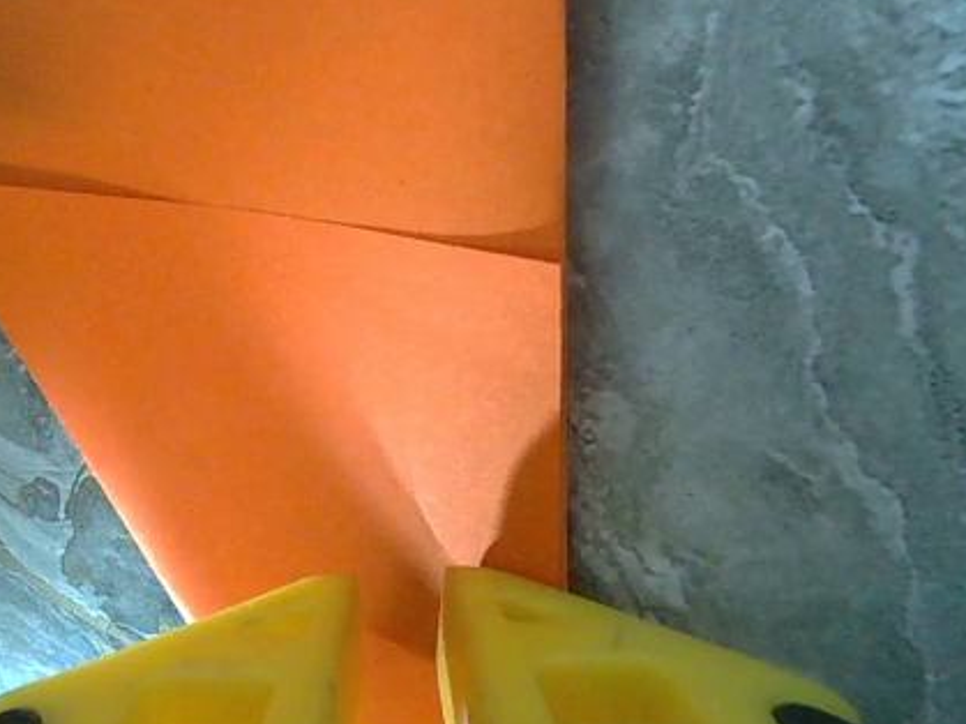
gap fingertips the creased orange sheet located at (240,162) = 2 inches
